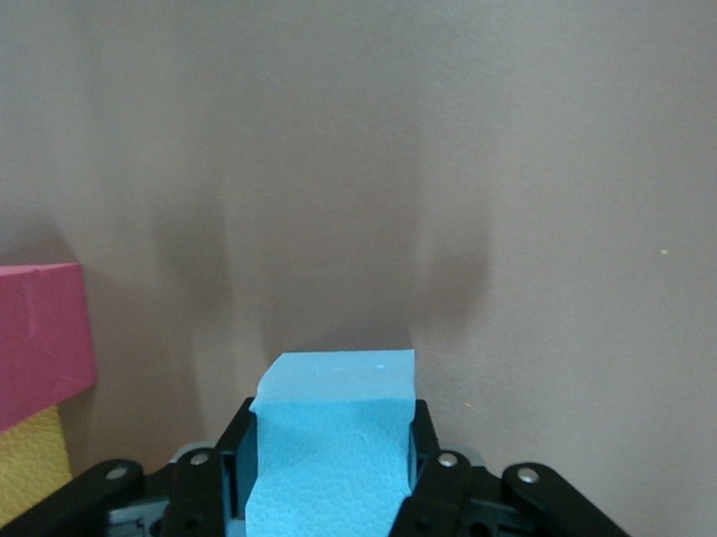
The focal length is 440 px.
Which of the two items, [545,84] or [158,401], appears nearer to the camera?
[545,84]

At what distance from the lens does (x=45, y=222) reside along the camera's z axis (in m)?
0.201

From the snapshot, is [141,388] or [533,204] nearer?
[533,204]

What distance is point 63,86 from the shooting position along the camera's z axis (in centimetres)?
19.1

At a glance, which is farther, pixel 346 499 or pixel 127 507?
pixel 346 499

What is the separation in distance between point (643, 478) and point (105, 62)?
0.299m

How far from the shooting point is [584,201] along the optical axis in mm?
176

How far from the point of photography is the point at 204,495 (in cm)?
9.4

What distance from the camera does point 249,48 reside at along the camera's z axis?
0.591 feet

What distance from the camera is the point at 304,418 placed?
0.142m

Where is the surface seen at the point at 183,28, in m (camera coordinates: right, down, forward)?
(-0.075, -0.103, 0.182)

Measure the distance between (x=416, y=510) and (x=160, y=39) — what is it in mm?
201

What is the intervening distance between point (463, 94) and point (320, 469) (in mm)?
151

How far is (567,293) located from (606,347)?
2.9 cm

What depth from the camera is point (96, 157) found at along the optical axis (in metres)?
0.194

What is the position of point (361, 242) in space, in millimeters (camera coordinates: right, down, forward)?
(0, -13, 188)

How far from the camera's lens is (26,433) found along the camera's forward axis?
0.199 meters
